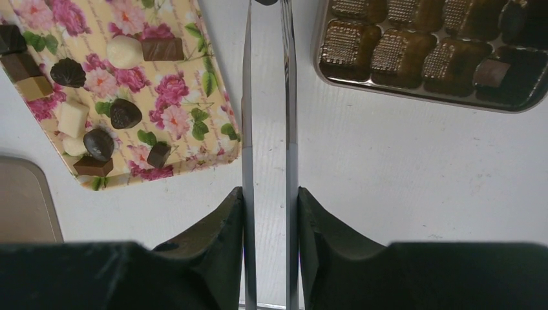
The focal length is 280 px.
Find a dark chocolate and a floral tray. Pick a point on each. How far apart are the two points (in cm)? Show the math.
Dark chocolate: at (126, 116), depth ≈ 28.7 cm
Floral tray: at (176, 90), depth ≈ 28.7 cm
Gap across the image ≈ 5.8 cm
Depth gap = 28.7 - 28.7 = 0.0 cm
Total distance = √(gap across the image² + depth gap²) = √(5.8² + 0.0²) = 5.8 cm
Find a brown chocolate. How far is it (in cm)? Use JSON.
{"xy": [88, 166], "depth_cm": 31.3}
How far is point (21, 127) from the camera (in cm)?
32.3
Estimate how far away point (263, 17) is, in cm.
25.3
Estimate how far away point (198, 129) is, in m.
0.306
